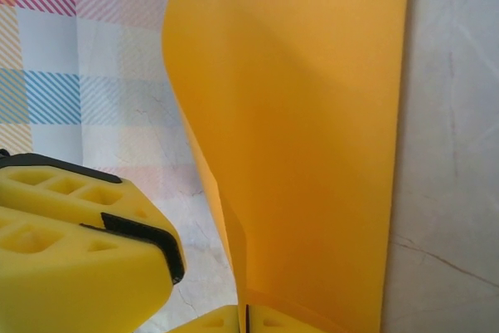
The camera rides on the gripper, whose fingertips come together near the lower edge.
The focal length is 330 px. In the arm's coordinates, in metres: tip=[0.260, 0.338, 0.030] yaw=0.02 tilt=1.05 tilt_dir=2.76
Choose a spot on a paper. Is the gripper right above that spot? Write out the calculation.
Paper: at (310, 166)
Where the gripper would land: (245, 323)
Error right in the picture ≈ 0.010 m
Error up in the picture ≈ 0.045 m
Picture right, in the arm's axes = (cos(yaw), sin(yaw)) = (cos(0.02), sin(0.02)) = (1.000, 0.020)
Picture up, in the arm's axes = (-sin(yaw), cos(yaw)) = (-0.020, 1.000)
Move = error right · picture right + error up · picture up = 0.010 · (1.000, 0.020) + 0.045 · (-0.020, 1.000) = (0.009, 0.045) m
Target = tip + move = (0.260, 0.338) + (0.009, 0.045) = (0.269, 0.383) m
Length of the move = √(0.009² + 0.045²) = 0.046 m
Lined up (within 0.02 m)? 0.046 ≥ 0.02, so no
